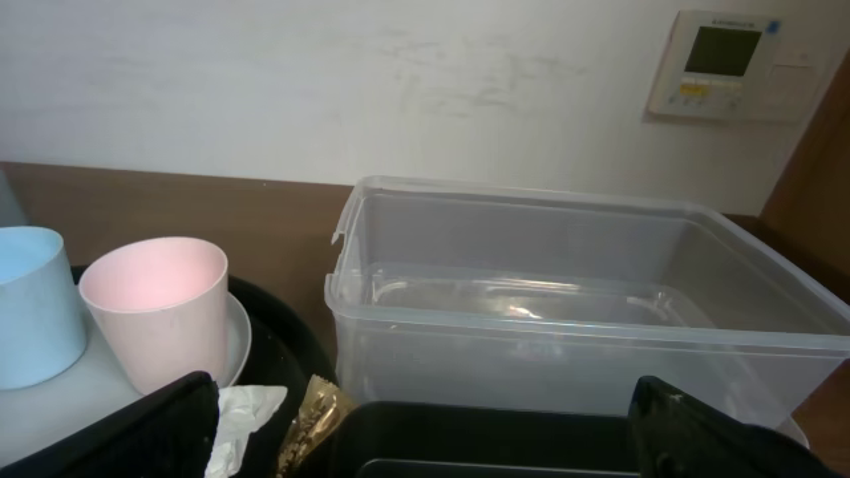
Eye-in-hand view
Dragging a cursor across the photo from the left edge to the right edge, which would it pass first, the pink cup or the foil wrapper?
Answer:
The pink cup
Sliding the pink cup toward the foil wrapper? Push it right or left, as the camera sees it?
Answer:
Right
If y grows downward from the top of the photo, does the pink cup have a smaller y than the foil wrapper?
Answer:
Yes
